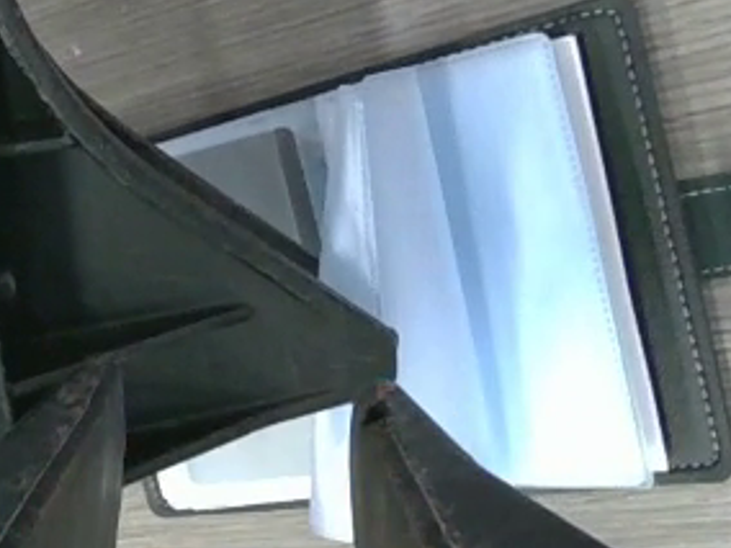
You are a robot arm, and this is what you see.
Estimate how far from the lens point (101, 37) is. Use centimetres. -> 28.9 centimetres
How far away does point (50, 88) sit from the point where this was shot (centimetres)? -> 16.6 centimetres
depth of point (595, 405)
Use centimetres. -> 23.5 centimetres
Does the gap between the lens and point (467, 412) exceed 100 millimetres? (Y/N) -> Y
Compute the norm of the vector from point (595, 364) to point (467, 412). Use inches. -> 1.2 inches
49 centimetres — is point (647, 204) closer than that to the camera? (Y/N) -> Y
